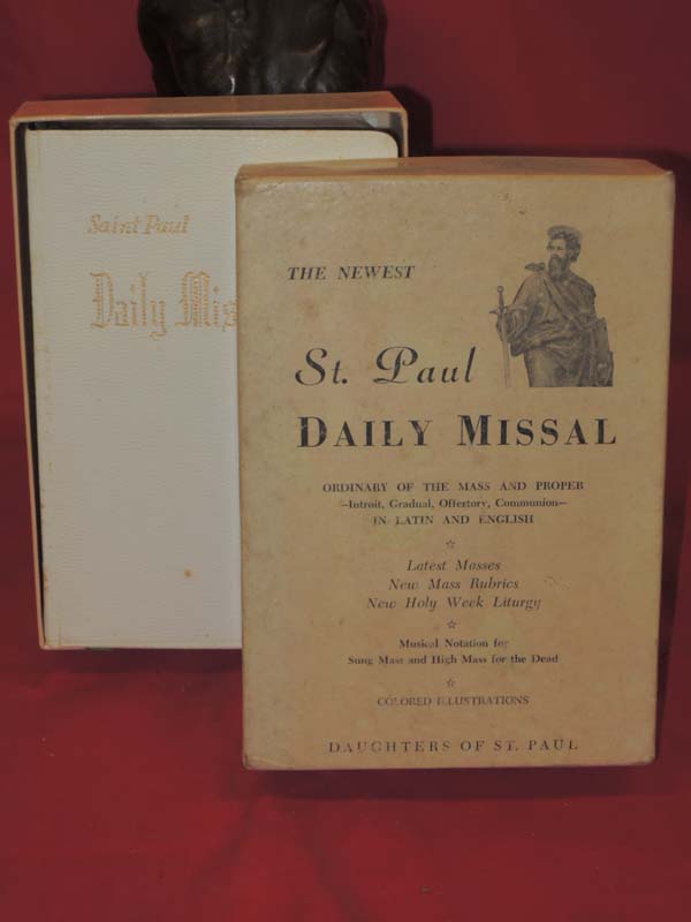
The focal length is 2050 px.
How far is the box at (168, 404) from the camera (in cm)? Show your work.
Endpoints: (206, 99), (206, 649)
Actual span: about 17.6 cm
Span in pixels = 649 - 99 = 550 px
Depth = focal length * actual span / span in pixels = 2050 * 17.6 / 550 = 65.6 cm
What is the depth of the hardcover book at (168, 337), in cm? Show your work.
Endpoints: (209, 99), (209, 648)
Actual span: about 17.5 cm
Span in pixels = 648 - 99 = 549 px
Depth = focal length * actual span / span in pixels = 2050 * 17.5 / 549 = 65.3 cm
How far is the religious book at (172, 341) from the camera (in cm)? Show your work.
Endpoints: (209, 98), (209, 647)
Actual span: about 17.5 cm
Span in pixels = 647 - 98 = 549 px
Depth = focal length * actual span / span in pixels = 2050 * 17.5 / 549 = 65.3 cm
